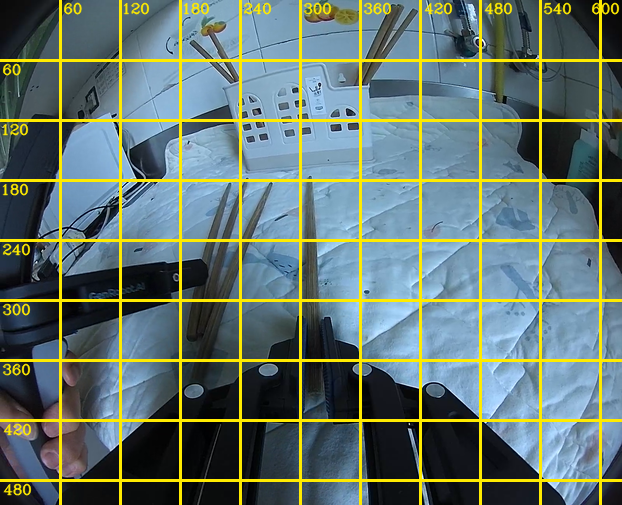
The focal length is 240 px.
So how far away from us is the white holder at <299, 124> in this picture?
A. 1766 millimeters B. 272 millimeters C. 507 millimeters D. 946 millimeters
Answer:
B
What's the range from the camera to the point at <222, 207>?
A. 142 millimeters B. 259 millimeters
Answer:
B
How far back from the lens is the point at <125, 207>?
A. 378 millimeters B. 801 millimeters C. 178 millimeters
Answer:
A
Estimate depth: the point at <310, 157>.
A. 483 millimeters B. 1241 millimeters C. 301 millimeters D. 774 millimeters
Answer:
C
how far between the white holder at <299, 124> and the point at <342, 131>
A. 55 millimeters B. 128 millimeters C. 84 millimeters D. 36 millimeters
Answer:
A
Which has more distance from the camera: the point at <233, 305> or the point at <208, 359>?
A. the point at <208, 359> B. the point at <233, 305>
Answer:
B
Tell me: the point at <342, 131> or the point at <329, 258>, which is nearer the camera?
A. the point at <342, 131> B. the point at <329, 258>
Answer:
B
